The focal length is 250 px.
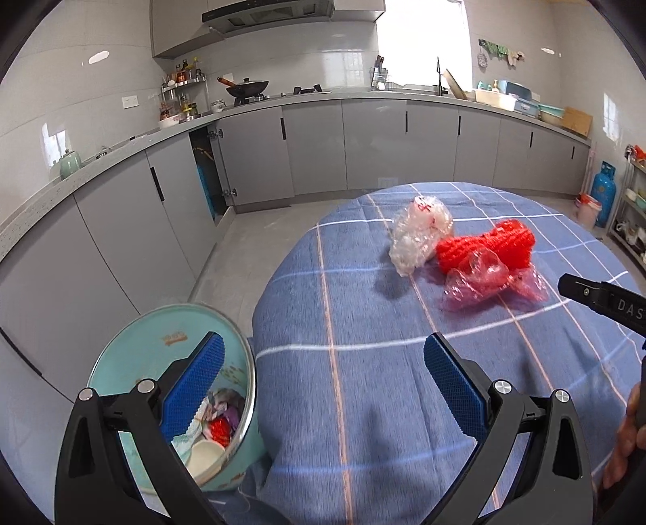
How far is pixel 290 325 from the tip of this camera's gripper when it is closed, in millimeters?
77

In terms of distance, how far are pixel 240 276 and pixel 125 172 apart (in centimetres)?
78.4

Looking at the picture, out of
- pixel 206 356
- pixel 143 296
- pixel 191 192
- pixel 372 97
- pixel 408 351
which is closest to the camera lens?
pixel 206 356

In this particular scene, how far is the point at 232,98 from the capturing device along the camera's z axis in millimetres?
1614

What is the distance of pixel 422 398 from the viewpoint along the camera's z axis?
0.477 ft

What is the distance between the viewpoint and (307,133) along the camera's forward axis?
4.795 ft

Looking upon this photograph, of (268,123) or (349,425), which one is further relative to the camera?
(268,123)

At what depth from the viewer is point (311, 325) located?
200 millimetres

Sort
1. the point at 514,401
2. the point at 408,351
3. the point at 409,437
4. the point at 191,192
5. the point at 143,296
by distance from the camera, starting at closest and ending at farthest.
the point at 514,401
the point at 409,437
the point at 408,351
the point at 143,296
the point at 191,192

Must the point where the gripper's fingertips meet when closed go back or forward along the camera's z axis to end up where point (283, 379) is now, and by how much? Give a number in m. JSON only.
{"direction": "forward", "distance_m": 0.029}

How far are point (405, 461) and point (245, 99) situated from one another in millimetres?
1967

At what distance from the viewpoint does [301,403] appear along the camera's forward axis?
0.464 ft

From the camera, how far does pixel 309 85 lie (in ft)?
5.47

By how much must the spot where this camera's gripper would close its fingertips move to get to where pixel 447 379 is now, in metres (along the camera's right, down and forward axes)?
(0.049, 0.010, -0.048)

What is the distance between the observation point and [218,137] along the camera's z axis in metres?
1.41

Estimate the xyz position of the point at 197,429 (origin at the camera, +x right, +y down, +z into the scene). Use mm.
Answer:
(-161, 210, 238)

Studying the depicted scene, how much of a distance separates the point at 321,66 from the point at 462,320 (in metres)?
2.18

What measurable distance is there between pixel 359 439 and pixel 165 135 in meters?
1.15

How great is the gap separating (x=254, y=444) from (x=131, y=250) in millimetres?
778

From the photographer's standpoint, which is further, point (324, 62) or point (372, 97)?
point (324, 62)

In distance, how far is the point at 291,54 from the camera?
1477 millimetres

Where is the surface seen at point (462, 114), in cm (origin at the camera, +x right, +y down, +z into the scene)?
(100.4, -109.3, 134.4)

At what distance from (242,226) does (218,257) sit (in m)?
0.34

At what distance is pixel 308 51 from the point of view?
1.48 metres

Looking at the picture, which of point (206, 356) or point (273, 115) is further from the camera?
point (273, 115)

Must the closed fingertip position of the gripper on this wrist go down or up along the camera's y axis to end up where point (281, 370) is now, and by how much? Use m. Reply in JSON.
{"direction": "down", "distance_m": 0.040}

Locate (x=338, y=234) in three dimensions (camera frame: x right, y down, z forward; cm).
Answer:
(1.9, -3.9, 30.7)
